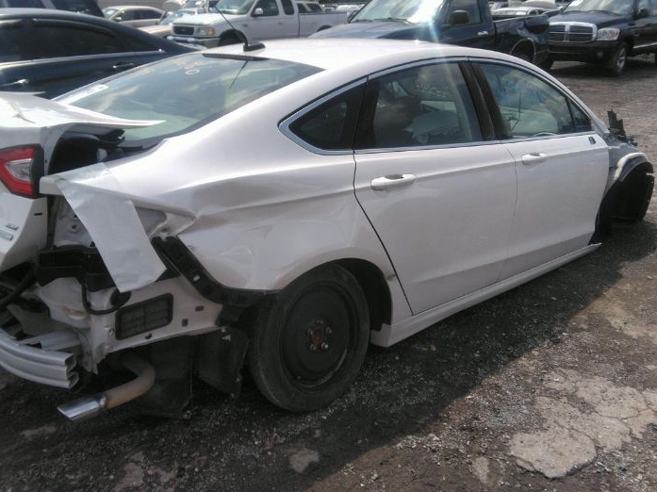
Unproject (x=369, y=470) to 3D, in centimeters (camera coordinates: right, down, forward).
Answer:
(16, 92, 255)

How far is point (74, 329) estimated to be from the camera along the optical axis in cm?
232

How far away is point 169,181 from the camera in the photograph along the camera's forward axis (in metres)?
2.17

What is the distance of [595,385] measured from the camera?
319 centimetres

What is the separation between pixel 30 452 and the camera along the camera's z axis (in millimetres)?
2574

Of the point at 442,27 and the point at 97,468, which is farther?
the point at 442,27

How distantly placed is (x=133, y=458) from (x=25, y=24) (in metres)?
4.89

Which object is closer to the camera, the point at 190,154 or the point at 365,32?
the point at 190,154

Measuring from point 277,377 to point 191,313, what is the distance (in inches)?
21.1

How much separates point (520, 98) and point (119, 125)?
2.52 metres

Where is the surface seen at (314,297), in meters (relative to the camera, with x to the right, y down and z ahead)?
(-0.06, 0.23, 2.73)

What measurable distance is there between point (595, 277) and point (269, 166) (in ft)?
9.63

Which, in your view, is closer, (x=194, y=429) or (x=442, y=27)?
(x=194, y=429)

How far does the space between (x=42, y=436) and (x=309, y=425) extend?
1.17 metres

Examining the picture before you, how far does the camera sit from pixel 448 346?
3.51 metres

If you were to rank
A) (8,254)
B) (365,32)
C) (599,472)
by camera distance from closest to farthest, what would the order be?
(8,254), (599,472), (365,32)

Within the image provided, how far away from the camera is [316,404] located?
285cm

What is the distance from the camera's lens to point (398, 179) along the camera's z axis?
284cm

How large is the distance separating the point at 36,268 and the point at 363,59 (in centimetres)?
175

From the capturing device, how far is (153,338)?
230cm

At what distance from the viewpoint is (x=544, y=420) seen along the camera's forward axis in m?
2.90

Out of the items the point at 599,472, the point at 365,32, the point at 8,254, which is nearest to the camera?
the point at 8,254

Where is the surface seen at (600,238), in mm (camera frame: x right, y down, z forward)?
(2038, -55, 4707)
